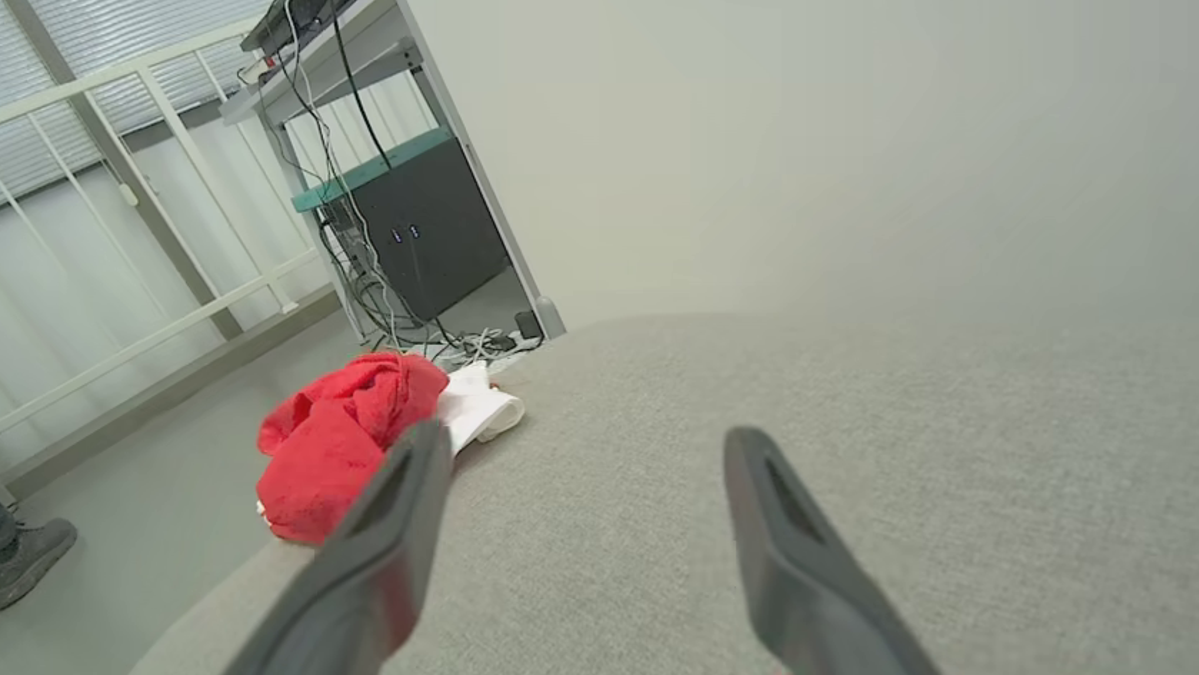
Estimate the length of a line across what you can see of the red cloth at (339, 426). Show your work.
Real size: about 12.3 cm
Endpoints: (265, 514), (400, 355)
Size in pixels = sqrt((400 - 265)^2 + (514 - 355)^2) = 209 px
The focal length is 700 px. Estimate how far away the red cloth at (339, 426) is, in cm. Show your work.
Distance = focal length * real size / size in pixels = 700 * 12.3 / 209 = 41.2 cm
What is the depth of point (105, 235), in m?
2.575
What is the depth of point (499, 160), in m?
1.039
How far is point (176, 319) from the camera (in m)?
2.732
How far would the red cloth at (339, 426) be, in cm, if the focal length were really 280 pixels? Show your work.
Distance = focal length * real size / size in pixels = 280 * 12.3 / 209 = 16.5 cm
